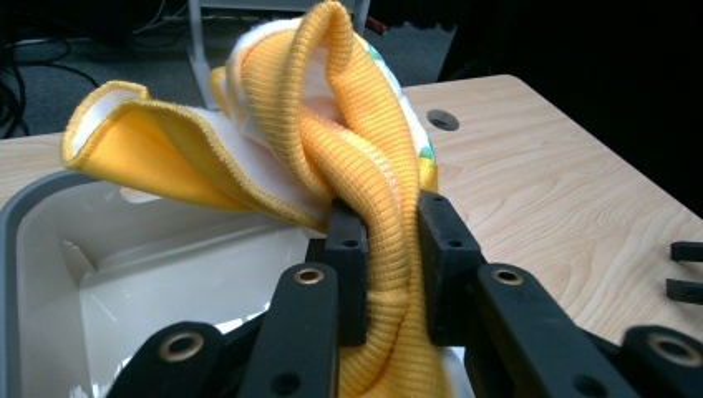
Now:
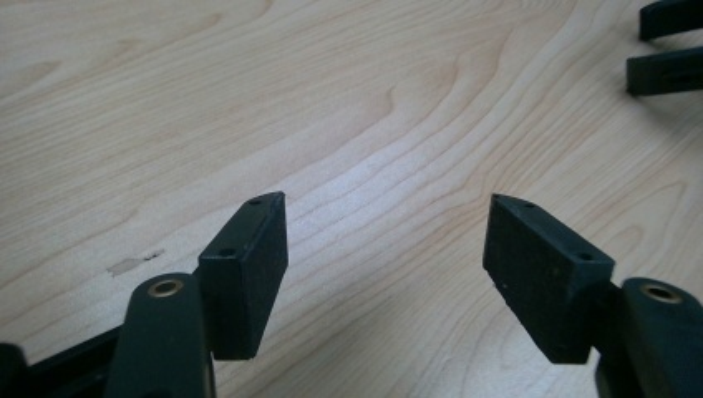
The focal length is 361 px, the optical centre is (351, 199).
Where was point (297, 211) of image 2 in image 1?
hidden
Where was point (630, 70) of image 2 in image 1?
[668, 285]
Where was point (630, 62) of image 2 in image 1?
[668, 281]
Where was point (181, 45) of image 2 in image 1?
hidden
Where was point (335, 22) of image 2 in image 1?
[502, 232]
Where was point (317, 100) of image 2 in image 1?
hidden
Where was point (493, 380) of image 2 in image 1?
out of view
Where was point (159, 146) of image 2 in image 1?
hidden
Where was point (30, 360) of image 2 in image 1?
on the gripper
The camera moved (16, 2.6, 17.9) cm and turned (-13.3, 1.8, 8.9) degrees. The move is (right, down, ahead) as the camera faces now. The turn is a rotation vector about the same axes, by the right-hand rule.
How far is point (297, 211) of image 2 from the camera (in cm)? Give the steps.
Same point in image 1: hidden, so can't triangulate
Depth ≈ 15.0 cm
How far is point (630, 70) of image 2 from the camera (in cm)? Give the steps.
Same point in image 1: (668, 285)
Lens distortion: small
Without the rotation = (668, 285) rotated by (13.3, -1.8, -8.9) degrees = (648, 152)
Disparity in y = 152 - 70 = 82 px
Pixels from centre = 152 - 199 = -47 px
Depth = (focal length * move down - pixels from centre * move ahead) / disparity = (361 * 2.6 - (-47) * 17.9) / 82 = (938.6 - (-841.3)) / 82 = 1779.9 / 82 = 21.7 cm
